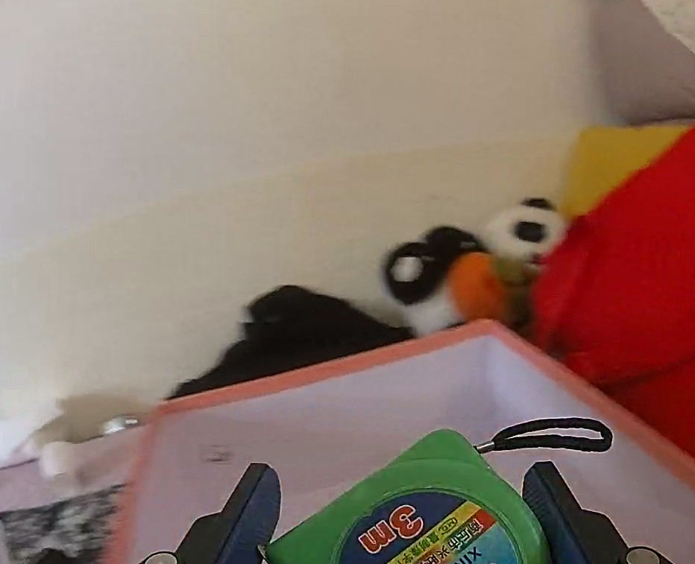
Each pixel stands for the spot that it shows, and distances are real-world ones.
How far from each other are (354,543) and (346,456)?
0.319 metres

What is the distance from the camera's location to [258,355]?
635 millimetres

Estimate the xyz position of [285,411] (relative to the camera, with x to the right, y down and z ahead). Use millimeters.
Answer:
(-52, 105, 361)

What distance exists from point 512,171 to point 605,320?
41.2 cm

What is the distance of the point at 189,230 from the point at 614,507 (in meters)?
0.619

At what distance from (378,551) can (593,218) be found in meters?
0.418

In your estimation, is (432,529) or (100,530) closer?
(432,529)

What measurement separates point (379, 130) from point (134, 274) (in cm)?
42.1

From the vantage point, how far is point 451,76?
65.3cm

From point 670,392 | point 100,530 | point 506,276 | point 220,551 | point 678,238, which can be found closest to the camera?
point 220,551

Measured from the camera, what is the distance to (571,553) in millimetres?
65

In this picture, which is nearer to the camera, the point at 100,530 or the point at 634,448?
the point at 634,448

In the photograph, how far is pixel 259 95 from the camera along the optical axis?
0.621m

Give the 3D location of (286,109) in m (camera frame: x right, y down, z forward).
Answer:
(-0.092, -0.253, 0.631)

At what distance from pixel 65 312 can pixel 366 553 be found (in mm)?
717

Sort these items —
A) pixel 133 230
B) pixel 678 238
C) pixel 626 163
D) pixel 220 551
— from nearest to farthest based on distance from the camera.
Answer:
pixel 220 551, pixel 678 238, pixel 626 163, pixel 133 230

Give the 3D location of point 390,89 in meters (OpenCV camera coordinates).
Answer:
(0.057, -0.294, 0.646)

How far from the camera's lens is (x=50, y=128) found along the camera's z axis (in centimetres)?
57.2

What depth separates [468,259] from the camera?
529 mm

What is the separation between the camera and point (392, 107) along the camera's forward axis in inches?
25.69

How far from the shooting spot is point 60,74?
55.7 cm

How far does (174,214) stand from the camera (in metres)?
0.636

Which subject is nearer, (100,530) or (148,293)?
(100,530)
